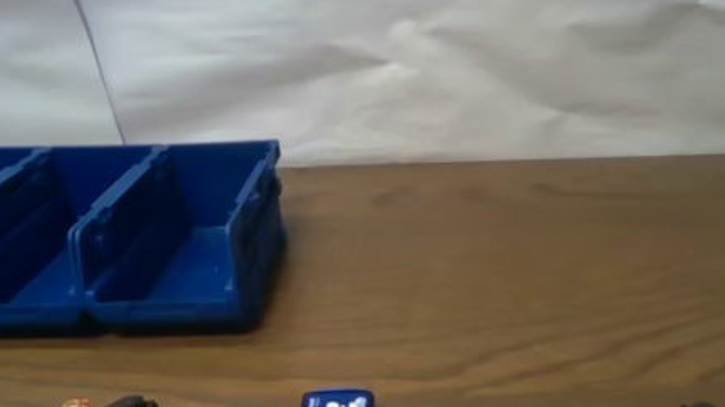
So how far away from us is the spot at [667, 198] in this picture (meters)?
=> I'd estimate 0.517 meters.
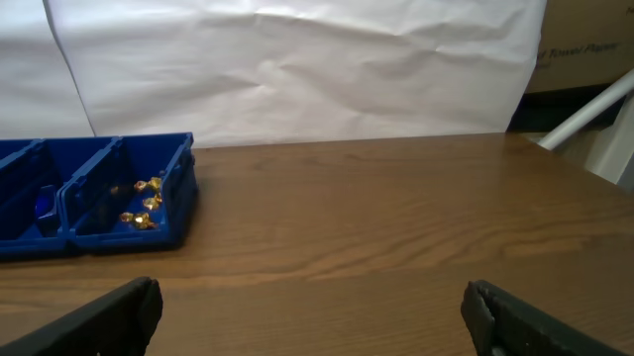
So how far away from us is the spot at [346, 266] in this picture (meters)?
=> I'd estimate 0.346 meters.
